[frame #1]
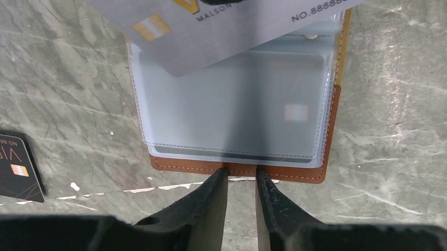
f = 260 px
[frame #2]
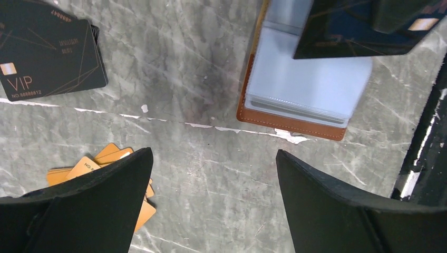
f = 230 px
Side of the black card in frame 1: left.
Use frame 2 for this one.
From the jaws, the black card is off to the left as seen in the photo.
